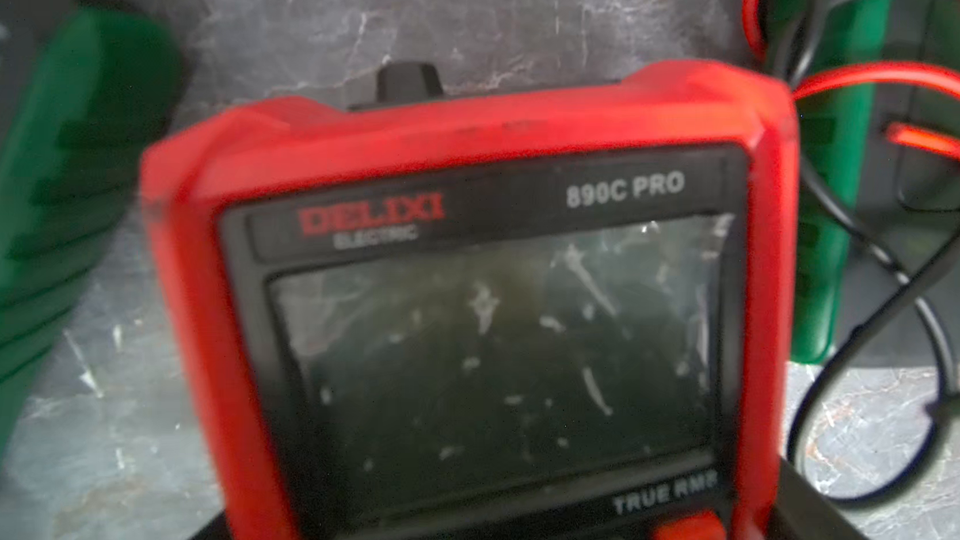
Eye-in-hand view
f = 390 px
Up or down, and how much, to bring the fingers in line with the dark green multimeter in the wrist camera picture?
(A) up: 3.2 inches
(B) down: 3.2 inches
A
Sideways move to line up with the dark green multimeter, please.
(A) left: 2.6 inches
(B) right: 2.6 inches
A
